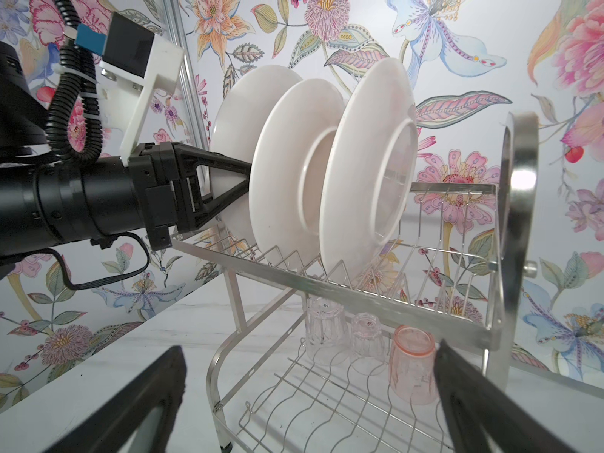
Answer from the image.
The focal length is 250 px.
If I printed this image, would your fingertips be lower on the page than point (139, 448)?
no

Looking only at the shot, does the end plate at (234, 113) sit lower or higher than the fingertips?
higher

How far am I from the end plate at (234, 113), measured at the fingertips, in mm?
216

